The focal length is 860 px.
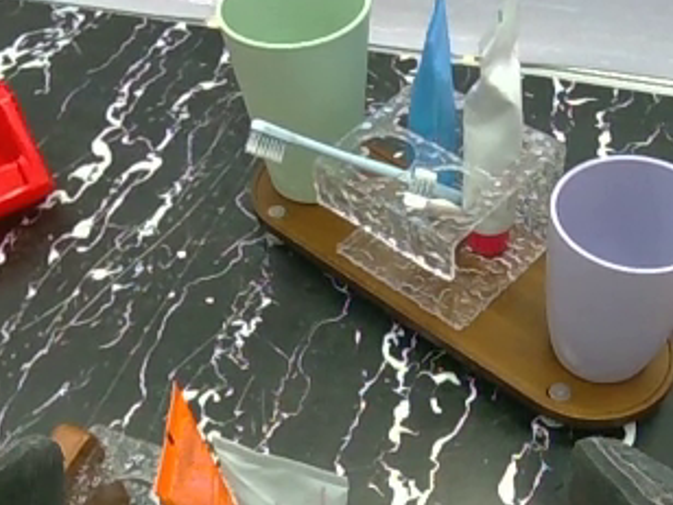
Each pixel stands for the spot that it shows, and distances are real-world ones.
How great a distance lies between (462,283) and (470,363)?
5.4 centimetres

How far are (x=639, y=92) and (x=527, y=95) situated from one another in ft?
0.279

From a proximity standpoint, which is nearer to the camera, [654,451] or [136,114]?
[654,451]

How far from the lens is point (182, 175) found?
0.648 m

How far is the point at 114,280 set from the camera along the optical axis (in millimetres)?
580

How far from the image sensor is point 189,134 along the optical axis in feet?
2.230

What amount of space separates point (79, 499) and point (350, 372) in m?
0.180

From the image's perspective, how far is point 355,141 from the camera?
0.494m

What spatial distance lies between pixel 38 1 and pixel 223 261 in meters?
0.401

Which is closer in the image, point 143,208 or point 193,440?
point 193,440

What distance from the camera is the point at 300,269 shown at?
572 millimetres

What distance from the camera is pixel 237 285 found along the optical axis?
0.567 meters

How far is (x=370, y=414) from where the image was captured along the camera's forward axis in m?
0.490

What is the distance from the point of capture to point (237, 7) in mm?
520

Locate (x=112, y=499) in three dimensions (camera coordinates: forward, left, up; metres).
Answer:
(0.396, 0.105, -0.116)

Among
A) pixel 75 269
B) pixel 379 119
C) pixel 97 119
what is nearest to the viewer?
pixel 379 119

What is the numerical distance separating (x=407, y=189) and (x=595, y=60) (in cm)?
33.4

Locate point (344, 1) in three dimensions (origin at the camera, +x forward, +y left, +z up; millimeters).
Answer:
(522, -5, 145)

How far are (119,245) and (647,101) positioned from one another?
40.7cm

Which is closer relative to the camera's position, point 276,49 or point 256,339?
point 276,49

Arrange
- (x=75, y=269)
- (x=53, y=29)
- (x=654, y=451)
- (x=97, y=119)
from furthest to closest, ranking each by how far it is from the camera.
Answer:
(x=53, y=29) → (x=97, y=119) → (x=75, y=269) → (x=654, y=451)

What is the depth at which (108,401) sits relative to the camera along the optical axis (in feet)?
1.681

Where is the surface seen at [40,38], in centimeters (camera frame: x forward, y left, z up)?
(79.2, 26.1, 18.7)
